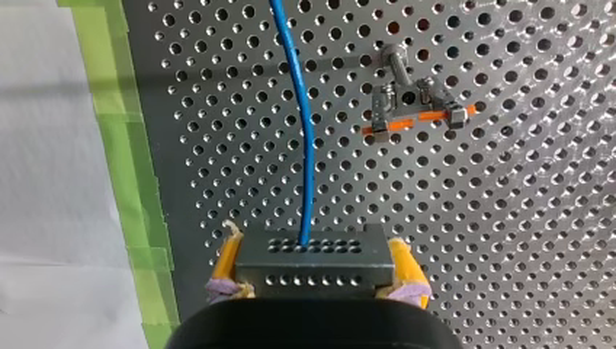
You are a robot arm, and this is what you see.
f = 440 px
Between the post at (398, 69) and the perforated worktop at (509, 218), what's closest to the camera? post
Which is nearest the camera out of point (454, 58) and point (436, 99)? point (436, 99)
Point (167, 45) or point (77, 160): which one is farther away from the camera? point (77, 160)
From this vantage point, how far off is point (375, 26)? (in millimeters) 306
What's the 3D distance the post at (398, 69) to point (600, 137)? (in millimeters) 176
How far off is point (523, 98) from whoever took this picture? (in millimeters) 315
